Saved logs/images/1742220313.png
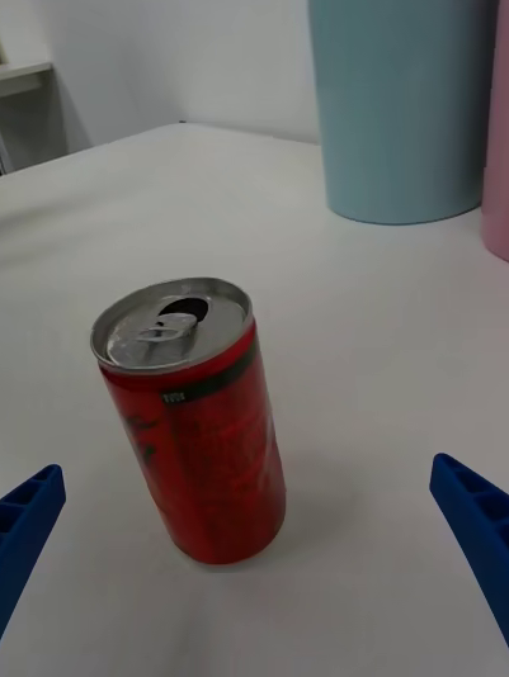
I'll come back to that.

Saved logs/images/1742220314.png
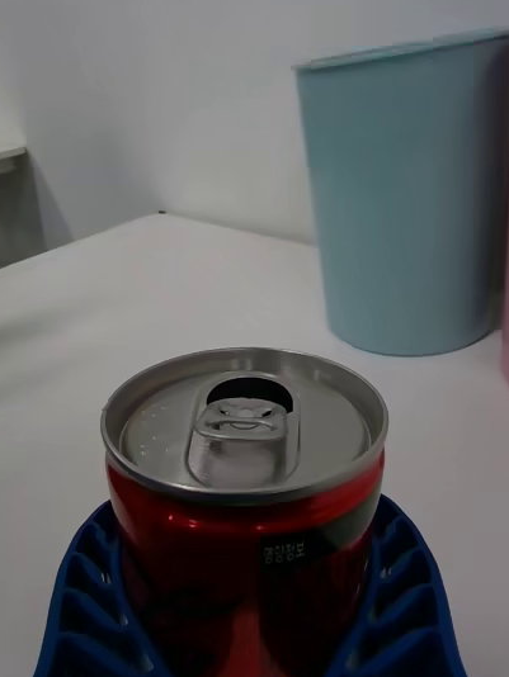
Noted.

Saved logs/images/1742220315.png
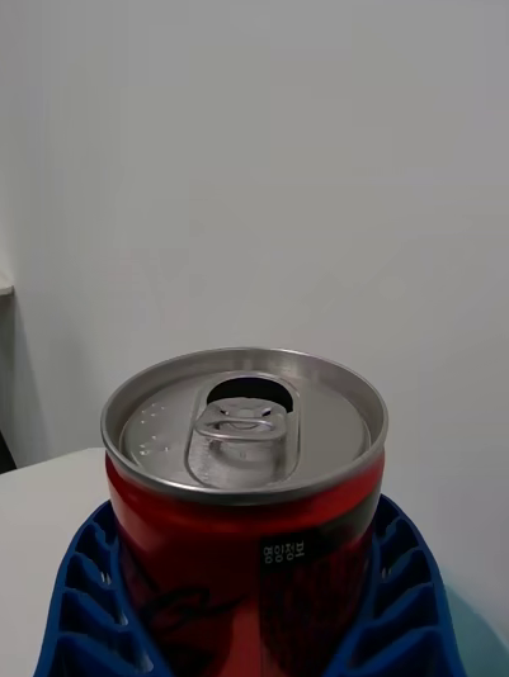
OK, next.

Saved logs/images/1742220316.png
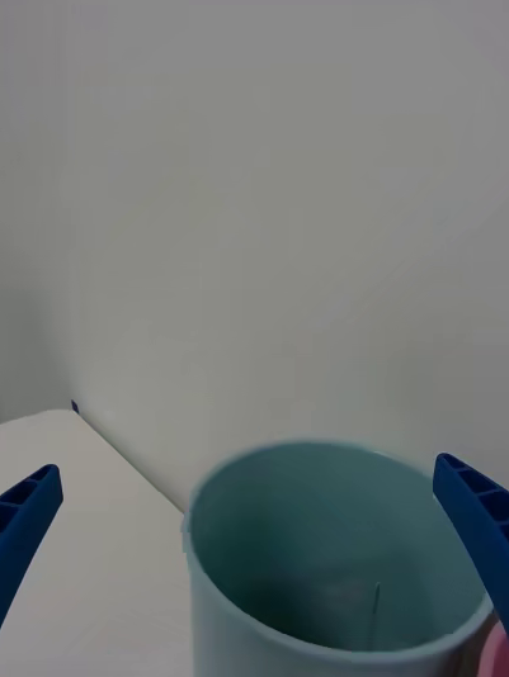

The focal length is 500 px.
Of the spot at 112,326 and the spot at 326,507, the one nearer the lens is the spot at 326,507.
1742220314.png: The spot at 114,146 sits 101 cm from the camera.
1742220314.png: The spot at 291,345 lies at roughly 45 cm from the camera.
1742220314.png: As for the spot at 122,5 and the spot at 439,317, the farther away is the spot at 122,5.
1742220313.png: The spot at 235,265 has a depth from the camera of 42 cm.
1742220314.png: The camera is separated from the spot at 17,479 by 35 cm.
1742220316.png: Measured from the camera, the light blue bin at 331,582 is 37 cm away.
